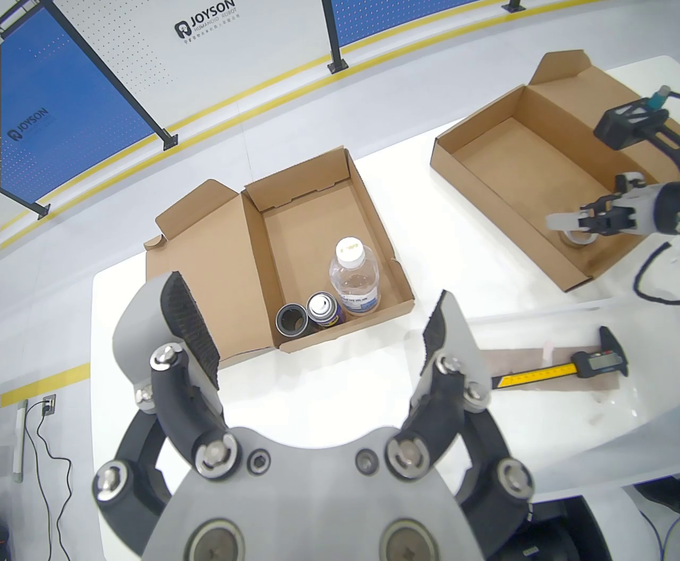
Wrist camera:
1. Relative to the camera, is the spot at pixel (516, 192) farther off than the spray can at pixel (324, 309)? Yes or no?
Yes
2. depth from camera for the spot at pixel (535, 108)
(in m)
0.438 m
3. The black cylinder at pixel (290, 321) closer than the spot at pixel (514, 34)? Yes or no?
Yes
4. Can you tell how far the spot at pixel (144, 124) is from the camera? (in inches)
76.7 in
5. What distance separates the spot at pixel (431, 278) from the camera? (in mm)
426 mm
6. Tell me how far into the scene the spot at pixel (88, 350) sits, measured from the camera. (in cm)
154.5 cm
